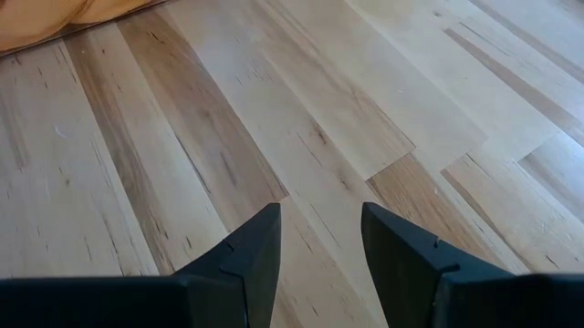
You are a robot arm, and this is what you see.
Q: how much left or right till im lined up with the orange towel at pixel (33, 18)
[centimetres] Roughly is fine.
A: Estimate: 22cm left.
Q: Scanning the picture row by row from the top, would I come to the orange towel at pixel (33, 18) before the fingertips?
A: Yes.
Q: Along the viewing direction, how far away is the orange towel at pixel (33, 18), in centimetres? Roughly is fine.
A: I'd say 23cm.
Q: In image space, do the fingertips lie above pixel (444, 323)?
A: Yes.
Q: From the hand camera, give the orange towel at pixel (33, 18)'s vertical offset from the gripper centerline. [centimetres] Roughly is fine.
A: Shift 8cm up to line up.
